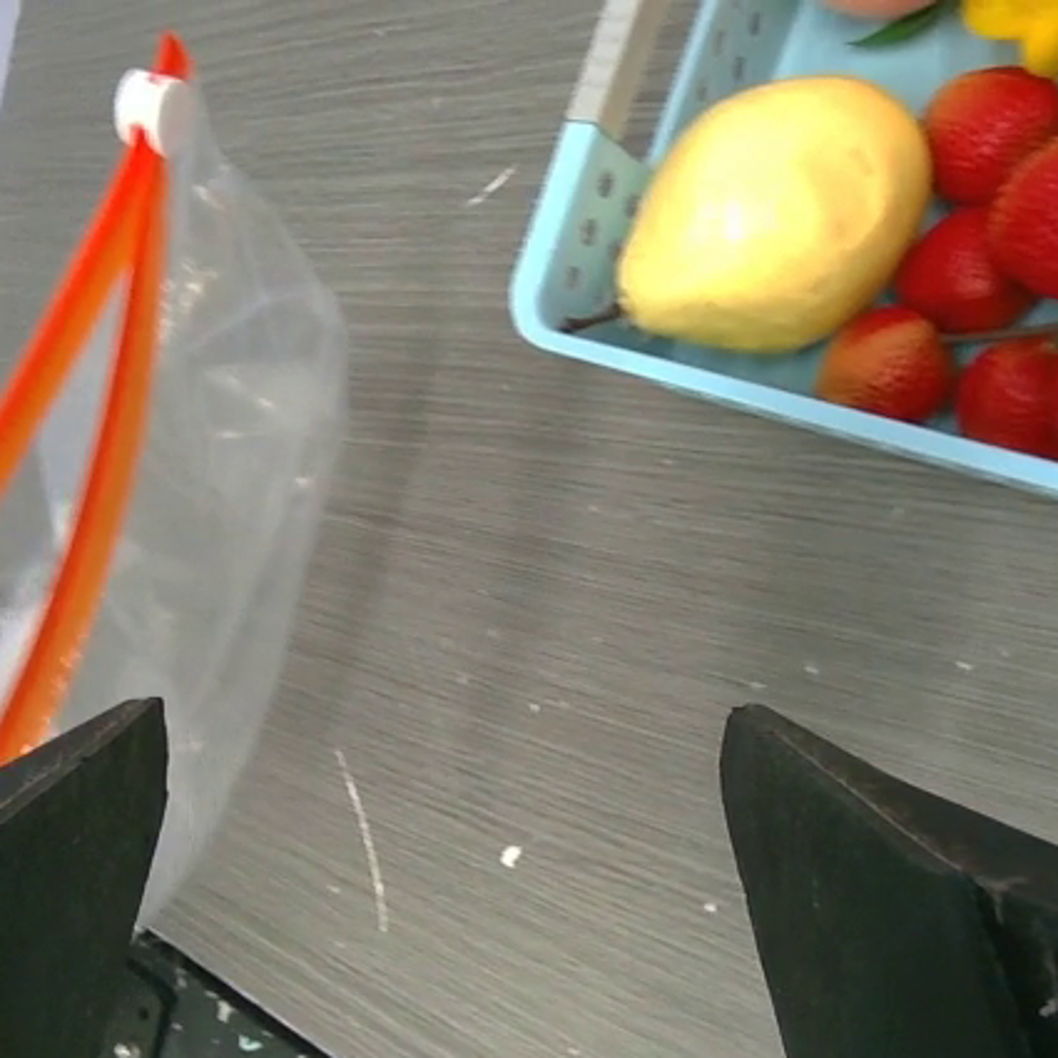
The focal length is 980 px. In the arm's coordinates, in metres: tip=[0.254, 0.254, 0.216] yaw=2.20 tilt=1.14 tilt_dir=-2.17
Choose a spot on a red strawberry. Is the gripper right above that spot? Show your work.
Red strawberry: at (997, 113)
Spot straight below the gripper: (824, 743)
Offset right in the image ≈ 0.068 m
Offset up in the image ≈ 0.165 m
Image right, in the arm's axes = (cos(yaw), sin(yaw)) = (cos(2.20), sin(2.20)) = (-0.589, 0.808)
Image up, in the arm's axes = (-sin(yaw), cos(yaw)) = (-0.808, -0.589)
Move = offset right * image right + offset up * image up = 0.068 * (-0.589, 0.808) + 0.165 * (-0.808, -0.589) = (-0.173, -0.042) m
Target = tip + move = (0.254, 0.254) + (-0.173, -0.042) = (0.081, 0.212) m
Length of the move = sqrt((-0.173)^2 + (-0.042)^2) = 0.178 m
Lined up (within 0.02 m)? 0.178 >= 0.02, so no
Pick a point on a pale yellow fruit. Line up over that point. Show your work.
Pale yellow fruit: at (780, 212)
Spot straight below the gripper: (824, 743)
Offset right in the image ≈ 0.019 m, ignoring height (the point only appears left of the landing spot because of the viewpoint)
Offset up in the image ≈ 0.138 m
Image right, in the arm's axes = (cos(yaw), sin(yaw)) = (cos(2.20), sin(2.20)) = (-0.589, 0.808)
Image up, in the arm's axes = (-sin(yaw), cos(yaw)) = (-0.808, -0.589)
Move = offset right * image right + offset up * image up = 0.019 * (-0.589, 0.808) + 0.138 * (-0.808, -0.589) = (-0.123, -0.066) m
Target = tip + move = (0.254, 0.254) + (-0.123, -0.066) = (0.131, 0.188) m
Length of the move = sqrt((-0.123)^2 + (-0.066)^2) = 0.140 m
Lined up before the move (within 0.02 m)? 0.140 >= 0.02, so no
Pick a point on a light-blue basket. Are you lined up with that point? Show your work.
Light-blue basket: at (748, 43)
Spot straight below the gripper: (824, 743)
Offset right in the image ≈ -0.001 m
Offset up in the image ≈ 0.227 m
Image right, in the arm's axes = (cos(yaw), sin(yaw)) = (cos(2.20), sin(2.20)) = (-0.589, 0.808)
Image up, in the arm's axes = (-sin(yaw), cos(yaw)) = (-0.808, -0.589)
Move = offset right * image right + offset up * image up = -0.001 * (-0.589, 0.808) + 0.227 * (-0.808, -0.589) = (-0.183, -0.135) m
Target = tip + move = (0.254, 0.254) + (-0.183, -0.135) = (0.071, 0.119) m
Length of the move = sqrt((-0.183)^2 + (-0.135)^2) = 0.227 m
Lined up (within 0.02 m)? 0.227 >= 0.02, so no
